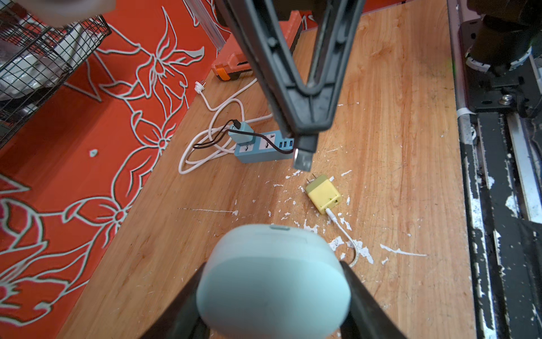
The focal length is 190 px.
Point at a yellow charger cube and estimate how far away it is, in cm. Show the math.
Pixel: (324, 195)
Opposite edges: (312, 202), (333, 185)
Size in the image = √((333 - 312)² + (202 - 185)²) = 27 px
Real size ≈ 4.0 cm
Depth = focal length · real size / size in the image = 190 · 4.0 / 27 = 28.1 cm
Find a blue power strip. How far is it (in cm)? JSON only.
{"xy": [258, 152], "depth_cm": 38.9}
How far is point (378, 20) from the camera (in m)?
0.464
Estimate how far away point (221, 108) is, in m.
0.569
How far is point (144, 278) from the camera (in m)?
0.401
